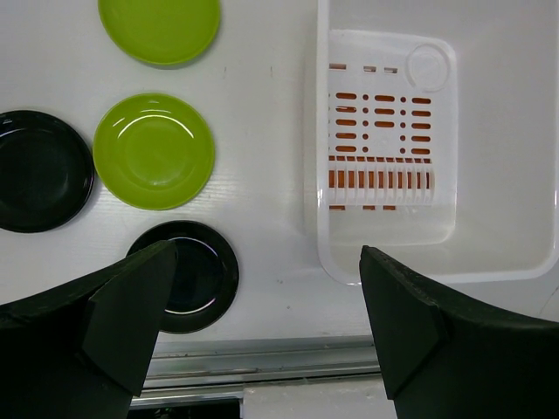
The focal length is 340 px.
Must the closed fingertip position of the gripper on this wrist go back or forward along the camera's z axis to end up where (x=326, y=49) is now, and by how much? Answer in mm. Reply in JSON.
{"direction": "forward", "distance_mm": 175}

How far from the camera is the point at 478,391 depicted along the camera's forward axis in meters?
0.063

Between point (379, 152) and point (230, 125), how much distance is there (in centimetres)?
21.4

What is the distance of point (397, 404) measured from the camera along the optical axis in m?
0.101

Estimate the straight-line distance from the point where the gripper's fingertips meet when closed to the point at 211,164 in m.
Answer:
0.332

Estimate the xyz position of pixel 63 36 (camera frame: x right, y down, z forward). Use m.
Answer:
(-0.277, -0.226, 0.434)

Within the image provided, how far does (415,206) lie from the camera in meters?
0.499

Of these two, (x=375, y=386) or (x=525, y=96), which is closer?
(x=525, y=96)

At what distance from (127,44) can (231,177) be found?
216 mm

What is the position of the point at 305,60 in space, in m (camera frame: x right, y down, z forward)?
(0.035, -0.210, 0.471)

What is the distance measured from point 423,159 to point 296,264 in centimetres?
23.9

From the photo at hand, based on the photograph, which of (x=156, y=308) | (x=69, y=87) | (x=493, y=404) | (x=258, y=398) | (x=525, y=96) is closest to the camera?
(x=493, y=404)

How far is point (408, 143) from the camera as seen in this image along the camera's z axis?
1.624 feet

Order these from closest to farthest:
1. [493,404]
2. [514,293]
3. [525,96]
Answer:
1. [493,404]
2. [525,96]
3. [514,293]

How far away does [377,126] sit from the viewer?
0.489 meters

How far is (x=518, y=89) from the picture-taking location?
0.413m

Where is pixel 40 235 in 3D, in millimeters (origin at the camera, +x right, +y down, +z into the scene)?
(-307, 29, 436)

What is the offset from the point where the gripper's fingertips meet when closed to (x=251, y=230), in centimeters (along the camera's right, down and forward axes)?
(-3.4, 0.8, 33.2)

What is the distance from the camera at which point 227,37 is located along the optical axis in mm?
469

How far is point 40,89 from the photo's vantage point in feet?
1.416

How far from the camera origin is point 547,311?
1.873 ft

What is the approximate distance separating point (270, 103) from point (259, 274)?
0.241m

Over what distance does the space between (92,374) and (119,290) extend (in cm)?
2.2

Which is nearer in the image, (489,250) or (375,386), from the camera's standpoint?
(489,250)

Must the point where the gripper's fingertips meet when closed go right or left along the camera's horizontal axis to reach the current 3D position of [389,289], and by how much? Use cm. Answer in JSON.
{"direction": "right", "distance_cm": 4.1}

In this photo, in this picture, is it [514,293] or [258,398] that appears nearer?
[258,398]

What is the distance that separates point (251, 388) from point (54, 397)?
0.460 m
